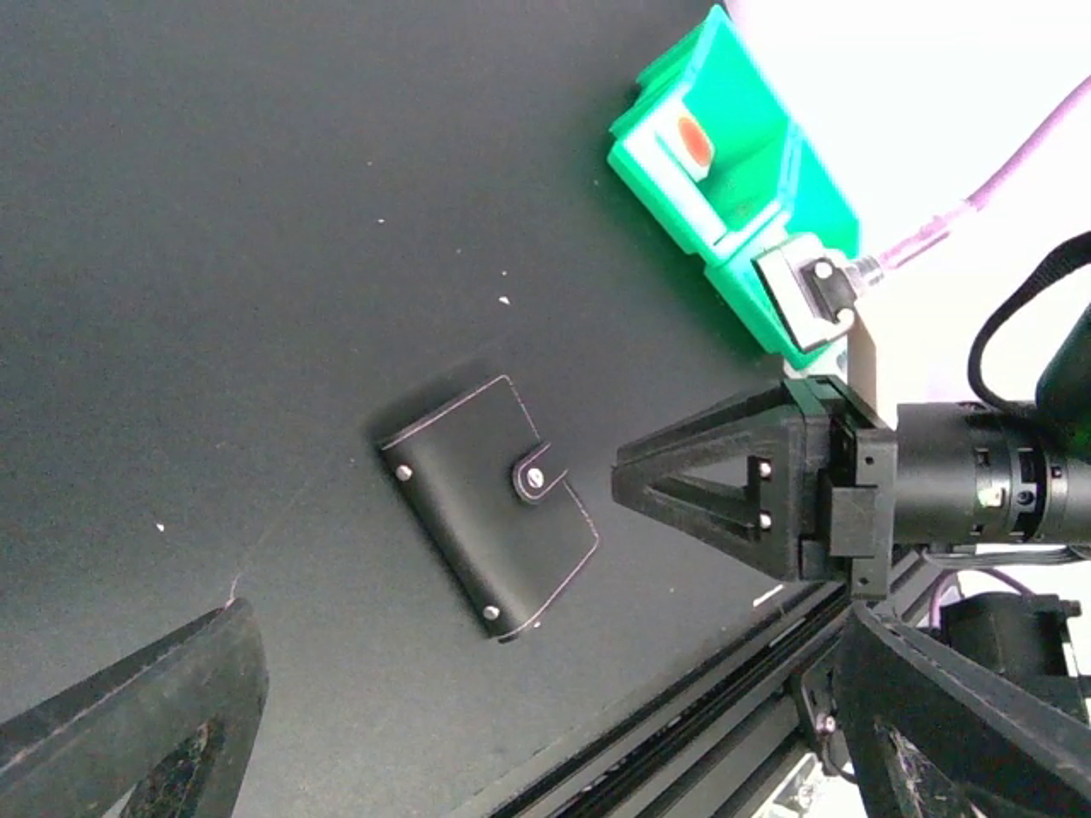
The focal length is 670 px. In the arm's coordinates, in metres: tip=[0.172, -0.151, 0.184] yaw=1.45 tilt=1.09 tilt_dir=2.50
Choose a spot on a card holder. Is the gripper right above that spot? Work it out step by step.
Card holder: pixel (483, 481)
Where the gripper would land: (172, 681)
Error right in the image ≈ 0.109 m
Error up in the image ≈ 0.090 m
Image right, in the arm's axes = (cos(yaw), sin(yaw)) = (cos(1.45), sin(1.45)) = (0.121, 0.993)
Image up, in the arm's axes = (-sin(yaw), cos(yaw)) = (-0.993, 0.121)
Move = error right × image right + error up × image up = 0.109 × (0.121, 0.993) + 0.090 × (-0.993, 0.121) = (-0.076, 0.119) m
New position = tip + move = (0.172, -0.151) + (-0.076, 0.119) = (0.096, -0.032) m
Length of the move = √((-0.076)² + 0.119²) = 0.141 m
Lined up (within 0.02 m)? 0.141 ≥ 0.02, so no
